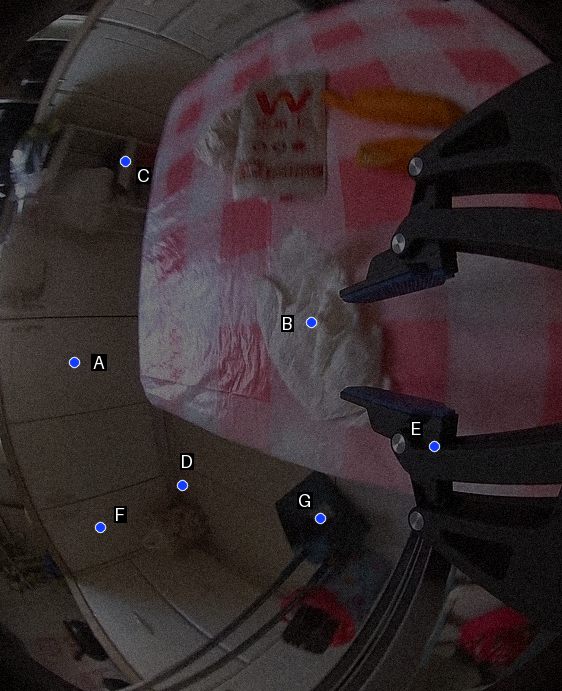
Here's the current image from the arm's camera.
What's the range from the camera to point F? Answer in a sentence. Point F sits 28.6 inches from the camera.
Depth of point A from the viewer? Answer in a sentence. The estimated depth of point A from the camera is 30.0 inches.
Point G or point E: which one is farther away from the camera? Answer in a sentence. In terms of distance to the camera, between point G and point E the larger belongs to point G.
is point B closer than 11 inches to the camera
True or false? True.
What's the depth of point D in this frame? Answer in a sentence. Point D lies at roughly 42.4 inches from the camera.
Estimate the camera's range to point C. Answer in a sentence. The distance from the camera to point C comes out to 25.3 inches.
